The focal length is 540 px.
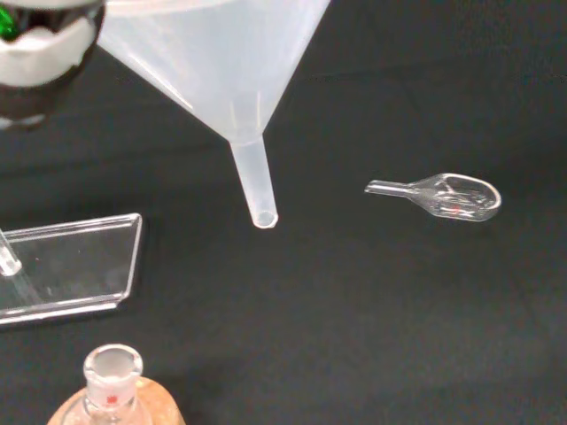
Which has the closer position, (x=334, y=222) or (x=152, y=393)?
(x=152, y=393)

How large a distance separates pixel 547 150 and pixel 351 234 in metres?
0.211

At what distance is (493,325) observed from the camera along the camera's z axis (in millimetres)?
369

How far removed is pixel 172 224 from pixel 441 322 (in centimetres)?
23.9

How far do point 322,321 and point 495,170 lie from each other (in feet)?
0.745

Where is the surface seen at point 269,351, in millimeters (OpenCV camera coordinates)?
(-11, 95, 369)

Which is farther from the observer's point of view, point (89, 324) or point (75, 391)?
point (89, 324)

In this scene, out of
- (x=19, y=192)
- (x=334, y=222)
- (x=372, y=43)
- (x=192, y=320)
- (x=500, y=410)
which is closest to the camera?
(x=500, y=410)

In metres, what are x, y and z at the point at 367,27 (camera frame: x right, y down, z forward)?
(0.111, -0.256, 0.745)

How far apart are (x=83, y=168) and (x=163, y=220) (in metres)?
0.132

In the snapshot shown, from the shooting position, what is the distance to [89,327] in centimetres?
39.9

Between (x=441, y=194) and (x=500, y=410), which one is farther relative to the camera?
(x=441, y=194)

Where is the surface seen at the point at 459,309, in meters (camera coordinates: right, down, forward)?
(0.121, 0.068, 0.381)

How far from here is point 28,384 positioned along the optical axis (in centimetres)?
36.8

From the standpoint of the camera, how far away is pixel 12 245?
0.471 metres

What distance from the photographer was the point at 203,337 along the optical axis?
0.383 meters

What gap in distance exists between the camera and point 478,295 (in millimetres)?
389

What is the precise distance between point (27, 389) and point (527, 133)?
1.575ft

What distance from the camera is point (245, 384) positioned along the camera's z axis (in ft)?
1.156

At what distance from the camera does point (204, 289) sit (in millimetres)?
416

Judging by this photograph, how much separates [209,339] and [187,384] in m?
0.036

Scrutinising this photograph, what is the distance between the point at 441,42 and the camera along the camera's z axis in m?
0.691

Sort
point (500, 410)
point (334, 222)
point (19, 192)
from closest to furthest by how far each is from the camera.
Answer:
point (500, 410) → point (334, 222) → point (19, 192)
